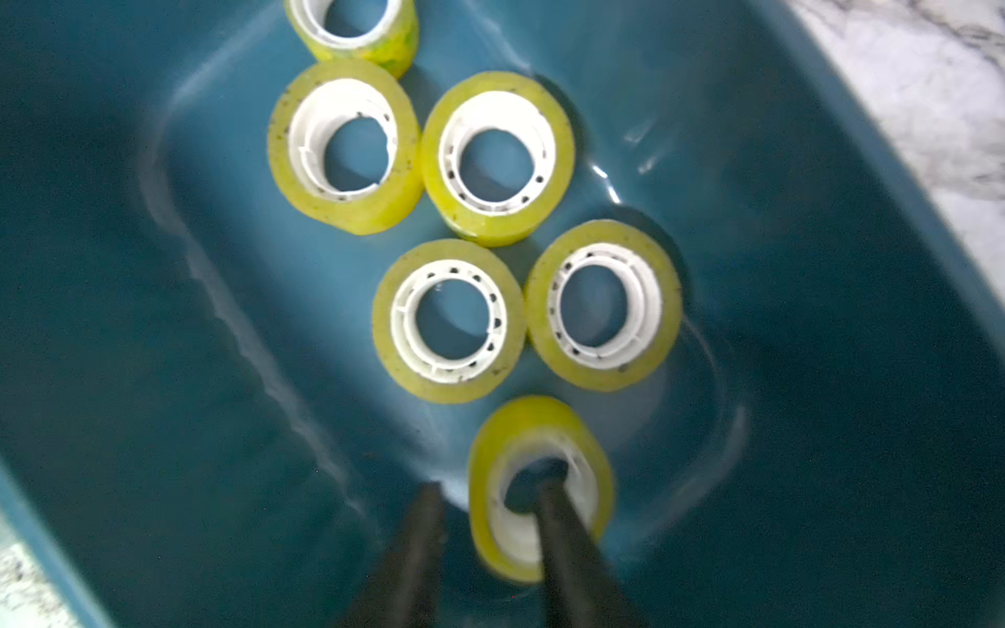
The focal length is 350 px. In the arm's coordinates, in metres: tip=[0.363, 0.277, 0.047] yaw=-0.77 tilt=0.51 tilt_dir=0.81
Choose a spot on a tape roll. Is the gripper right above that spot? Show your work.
Tape roll: pixel (500, 101)
Spot straight below the gripper: (493, 490)
Error right in the picture ≈ 0.001 m
Error up in the picture ≈ 0.111 m
Picture right, in the arm's axes = (cos(yaw), sin(yaw)) = (cos(-0.77), sin(-0.77)) = (0.718, -0.696)
Picture up, in the arm's axes = (-sin(yaw), cos(yaw)) = (0.696, 0.718)
Move = error right × picture right + error up × picture up = 0.001 × (0.718, -0.696) + 0.111 × (0.696, 0.718) = (0.078, 0.079) m
Target = tip + move = (0.363, 0.277) + (0.078, 0.079) = (0.441, 0.356) m
Length of the move = √(0.078² + 0.079²) = 0.111 m
Lined up (within 0.02 m)? 0.111 ≥ 0.02, so no
